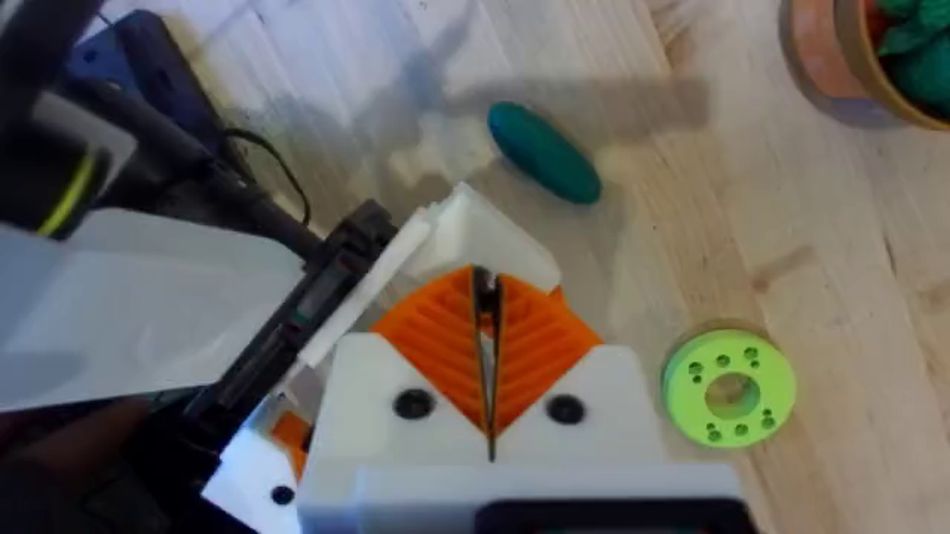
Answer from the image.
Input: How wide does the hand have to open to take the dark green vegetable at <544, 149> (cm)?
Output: Best guess: 3.4 cm.
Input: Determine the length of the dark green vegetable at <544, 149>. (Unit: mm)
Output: Probably 91 mm.
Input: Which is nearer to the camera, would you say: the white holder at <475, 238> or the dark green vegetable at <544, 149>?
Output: the white holder
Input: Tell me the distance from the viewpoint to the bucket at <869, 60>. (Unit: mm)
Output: Roughly 250 mm from the viewpoint.
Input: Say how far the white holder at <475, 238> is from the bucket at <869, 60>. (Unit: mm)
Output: It comes to 205 mm.
